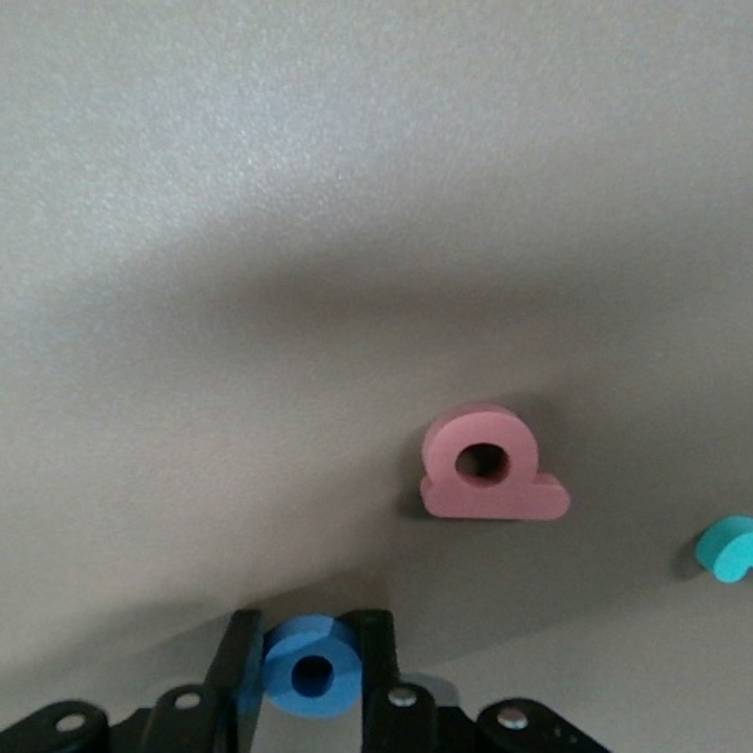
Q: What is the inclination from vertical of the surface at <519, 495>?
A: 89 deg
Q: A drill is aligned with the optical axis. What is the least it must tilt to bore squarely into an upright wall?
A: 77 deg
